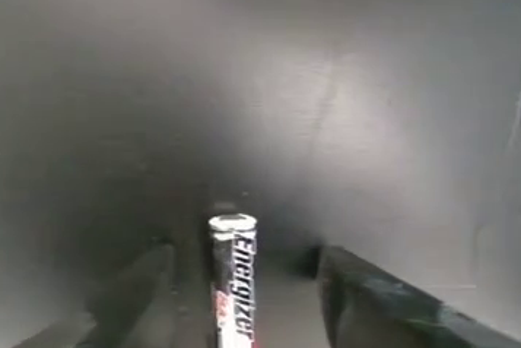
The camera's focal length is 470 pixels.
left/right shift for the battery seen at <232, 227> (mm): 3 to the left
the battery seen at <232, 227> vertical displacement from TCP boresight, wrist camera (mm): 10 up
